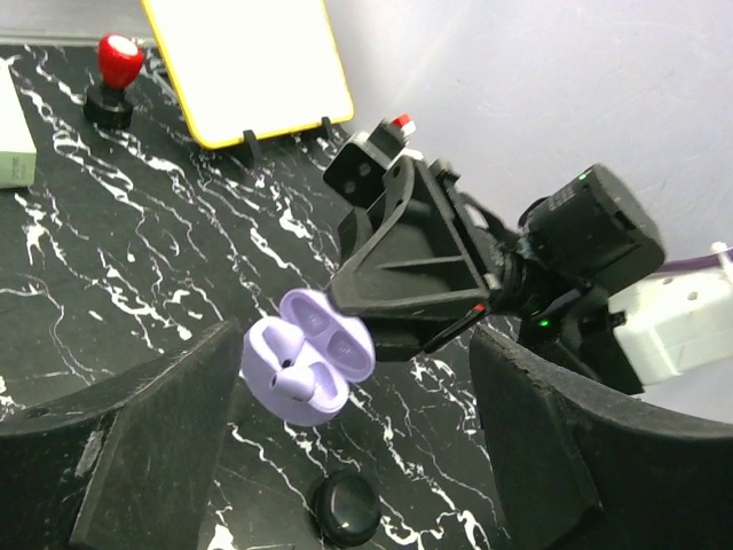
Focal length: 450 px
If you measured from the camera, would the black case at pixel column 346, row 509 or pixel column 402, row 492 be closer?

The black case at pixel column 346, row 509.

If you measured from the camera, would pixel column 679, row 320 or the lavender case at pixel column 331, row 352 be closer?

The lavender case at pixel column 331, row 352.

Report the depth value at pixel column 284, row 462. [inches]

12.6 inches.

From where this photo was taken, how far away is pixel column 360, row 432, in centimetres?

36.9 centimetres.

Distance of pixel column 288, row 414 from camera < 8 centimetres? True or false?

False.

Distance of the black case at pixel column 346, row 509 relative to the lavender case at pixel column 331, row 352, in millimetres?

169 millimetres.

